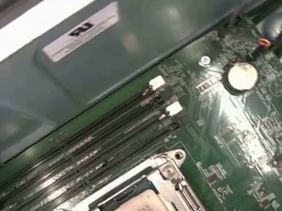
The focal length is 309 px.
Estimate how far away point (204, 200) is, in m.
0.21
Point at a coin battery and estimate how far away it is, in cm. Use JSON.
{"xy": [242, 76], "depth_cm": 21.0}
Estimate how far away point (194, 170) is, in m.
0.22
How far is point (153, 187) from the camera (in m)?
0.21
